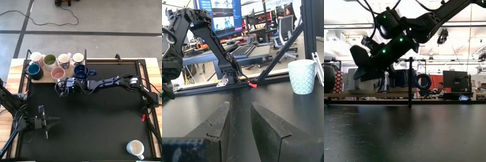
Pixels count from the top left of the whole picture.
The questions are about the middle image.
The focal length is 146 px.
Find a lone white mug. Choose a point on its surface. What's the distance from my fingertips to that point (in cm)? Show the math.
Where the fingertips would meet: at (240, 107), depth: about 11.0 cm
Lone white mug: at (302, 76), depth: about 47.7 cm
Ahead = object depth - fingertip depth = 47.7 - 11.0 = 36.7 cm
Right of the fingertips: about 23.8 cm
Down from the fingertips: about -3.7 cm
Total distance = sqrt(ahead^2 + right^2 + down^2) = sqrt(36.7^2 + 23.8^2 + (-3.7)^2) = 43.9 cm
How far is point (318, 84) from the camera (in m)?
0.549
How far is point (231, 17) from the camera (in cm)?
123.8
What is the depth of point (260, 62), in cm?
104.2
